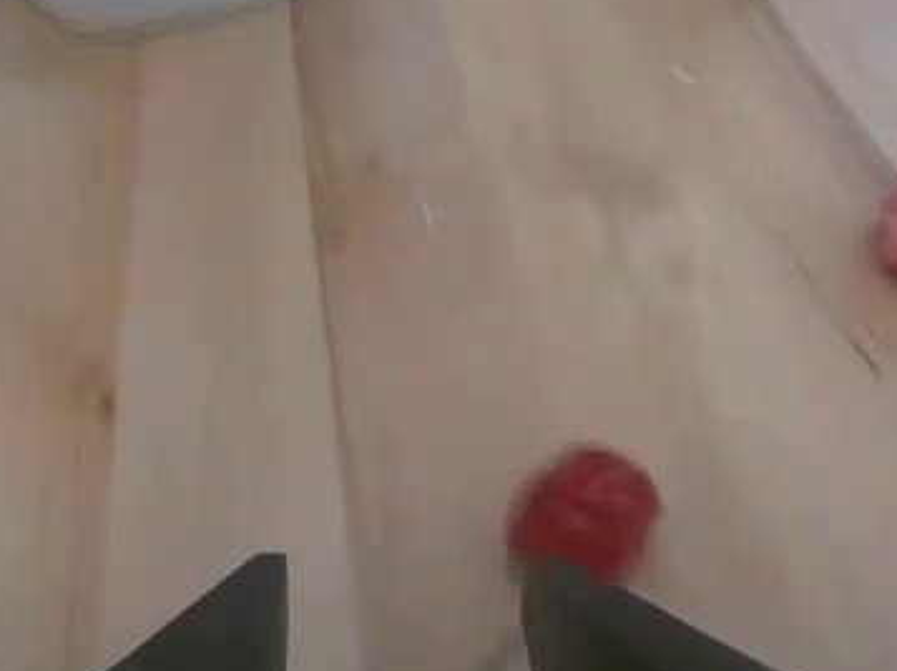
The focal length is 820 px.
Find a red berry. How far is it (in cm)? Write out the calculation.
Location: (589, 506)
Edge pixels: (521, 497), (651, 526)
Size in the image = √((651 - 521)² + (526 - 497)²) = 133 px
Real size ≈ 2.1 cm
Depth = focal length · real size / size in the image = 820 · 2.1 / 133 = 12.9 cm
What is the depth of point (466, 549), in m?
0.147
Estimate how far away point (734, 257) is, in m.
0.179
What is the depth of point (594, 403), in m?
0.162
